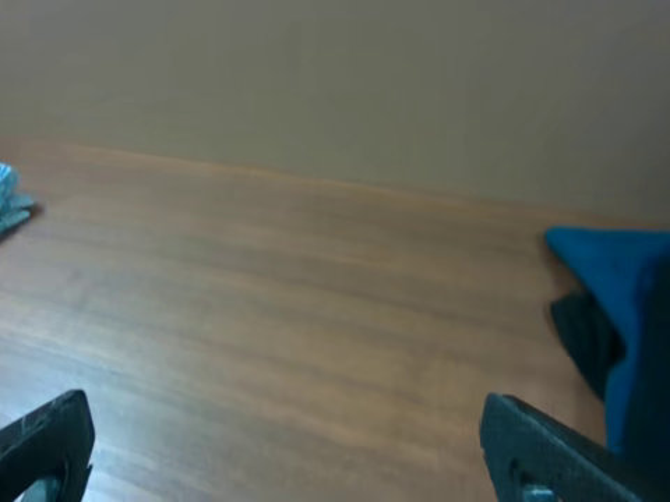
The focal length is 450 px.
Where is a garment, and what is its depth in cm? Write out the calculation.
Position in the image: (585, 328)
Edges: (563, 297), (610, 370)
Apparent span = sqrt((610 - 563)^2 + (370 - 297)^2) = 87 px
True span ≈ 7.8 cm
Distance = focal length * true span / apparent span = 450 * 7.8 / 87 = 40.3 cm
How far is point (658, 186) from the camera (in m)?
0.514
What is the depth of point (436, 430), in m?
0.344
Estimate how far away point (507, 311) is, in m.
0.439
